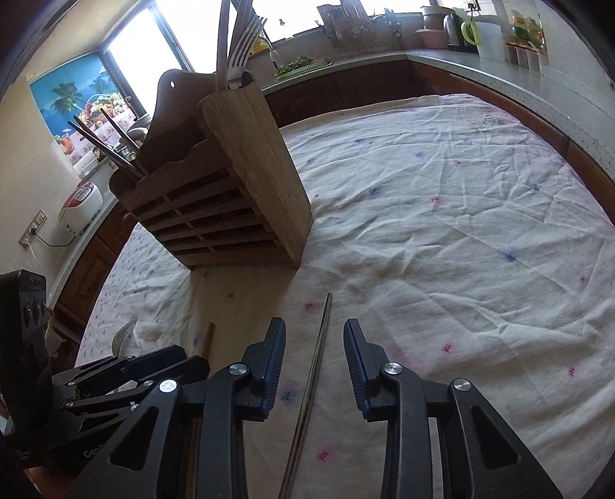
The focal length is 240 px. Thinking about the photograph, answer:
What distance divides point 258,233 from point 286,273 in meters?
0.04

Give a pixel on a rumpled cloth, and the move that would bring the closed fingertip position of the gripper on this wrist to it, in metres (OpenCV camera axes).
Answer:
(442, 215), offset (0.102, -0.075, 0.036)

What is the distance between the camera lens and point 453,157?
7.95 inches

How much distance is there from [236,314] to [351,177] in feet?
0.57

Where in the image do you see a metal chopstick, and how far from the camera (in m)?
[312, 368], 0.132 m

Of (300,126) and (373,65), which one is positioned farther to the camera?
(373,65)

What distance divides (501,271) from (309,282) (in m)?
0.14

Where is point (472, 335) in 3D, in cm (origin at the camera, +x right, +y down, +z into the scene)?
(9.1, 4.1, 10.7)

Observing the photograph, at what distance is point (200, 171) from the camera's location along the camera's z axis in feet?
0.41

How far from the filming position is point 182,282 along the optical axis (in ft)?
0.76

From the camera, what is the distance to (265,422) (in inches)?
4.66

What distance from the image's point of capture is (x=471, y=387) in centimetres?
6.2

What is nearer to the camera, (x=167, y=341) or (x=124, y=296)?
(x=167, y=341)

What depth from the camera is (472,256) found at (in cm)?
13.5

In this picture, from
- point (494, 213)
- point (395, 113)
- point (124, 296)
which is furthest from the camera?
point (395, 113)

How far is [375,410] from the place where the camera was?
0.07 metres

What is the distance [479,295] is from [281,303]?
0.14m

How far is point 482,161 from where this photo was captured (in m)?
0.18

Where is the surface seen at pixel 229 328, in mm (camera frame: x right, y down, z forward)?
(-64, 51, 172)
